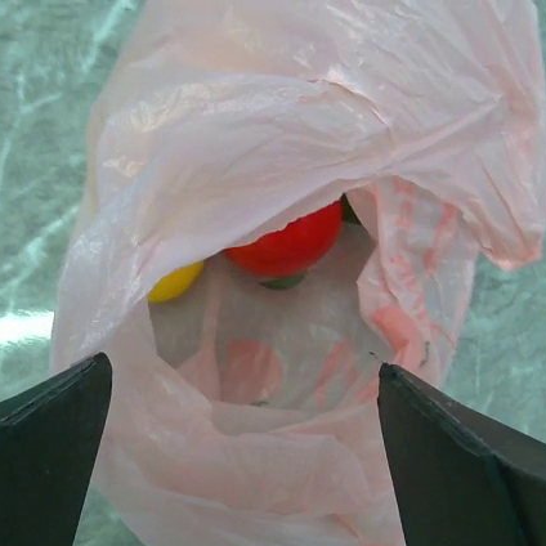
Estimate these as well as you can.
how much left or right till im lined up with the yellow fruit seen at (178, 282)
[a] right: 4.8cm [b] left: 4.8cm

b

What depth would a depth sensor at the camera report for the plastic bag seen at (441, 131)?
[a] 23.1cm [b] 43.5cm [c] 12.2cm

a

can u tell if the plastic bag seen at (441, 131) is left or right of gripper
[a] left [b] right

b

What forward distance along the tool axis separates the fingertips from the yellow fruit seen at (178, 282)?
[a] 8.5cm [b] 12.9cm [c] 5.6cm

b

